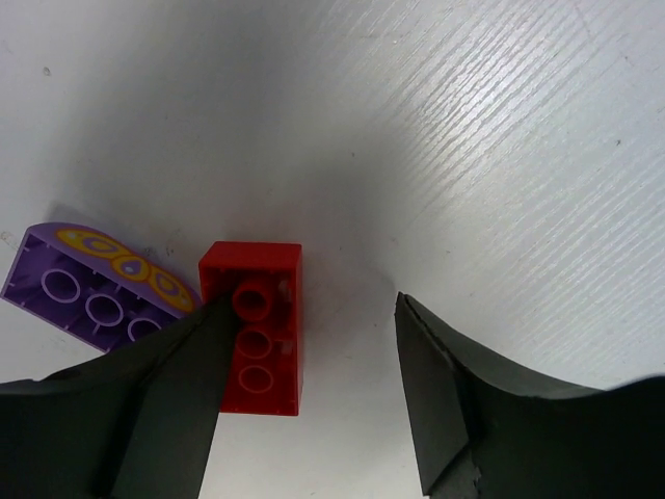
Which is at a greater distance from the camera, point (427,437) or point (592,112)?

Point (592,112)

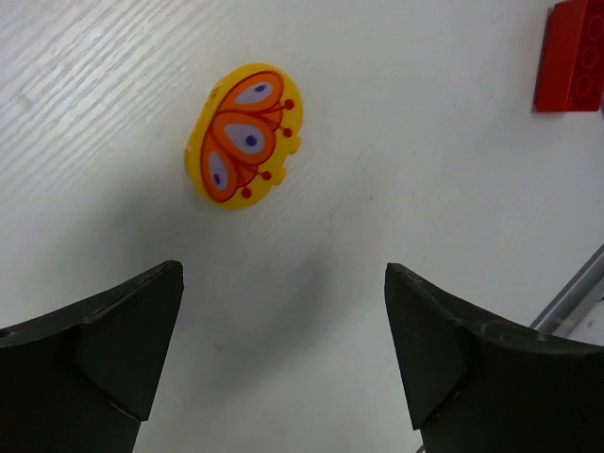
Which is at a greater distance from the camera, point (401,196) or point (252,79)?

Point (401,196)

